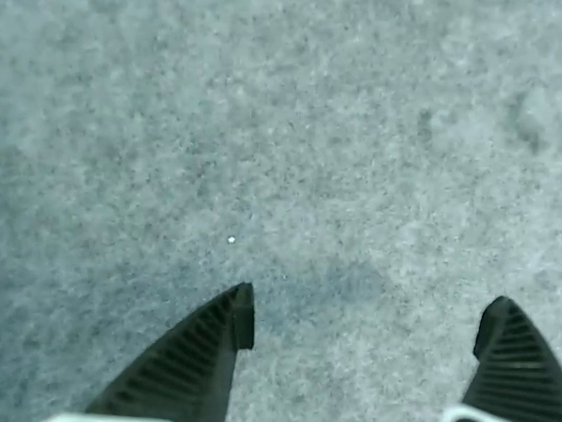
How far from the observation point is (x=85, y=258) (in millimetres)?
139

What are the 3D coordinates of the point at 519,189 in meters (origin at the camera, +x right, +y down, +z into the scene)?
(0.091, -0.008, 0.155)

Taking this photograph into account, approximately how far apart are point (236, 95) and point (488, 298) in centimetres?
11.9

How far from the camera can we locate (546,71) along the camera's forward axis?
15.6cm

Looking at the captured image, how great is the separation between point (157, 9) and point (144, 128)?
4.1 centimetres

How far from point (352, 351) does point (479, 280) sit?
0.180 ft

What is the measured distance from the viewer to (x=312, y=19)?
147 millimetres

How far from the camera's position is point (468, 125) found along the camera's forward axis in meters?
0.153

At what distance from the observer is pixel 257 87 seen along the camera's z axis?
145 millimetres

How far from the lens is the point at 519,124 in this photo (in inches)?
6.10

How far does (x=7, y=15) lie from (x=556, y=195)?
0.207 metres

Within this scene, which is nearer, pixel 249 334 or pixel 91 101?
pixel 249 334

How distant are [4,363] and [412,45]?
17.9 centimetres

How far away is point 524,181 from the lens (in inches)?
6.11

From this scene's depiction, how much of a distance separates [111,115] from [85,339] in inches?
2.97

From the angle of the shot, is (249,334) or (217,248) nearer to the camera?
(249,334)

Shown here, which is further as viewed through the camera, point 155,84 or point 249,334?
point 155,84

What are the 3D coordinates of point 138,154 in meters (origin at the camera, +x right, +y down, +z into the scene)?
(-0.048, -0.019, 0.140)

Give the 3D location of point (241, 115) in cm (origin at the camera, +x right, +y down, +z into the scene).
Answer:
(-1.4, -3.4, 14.4)

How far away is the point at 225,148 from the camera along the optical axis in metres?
0.143

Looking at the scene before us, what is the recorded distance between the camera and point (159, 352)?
0.091 meters
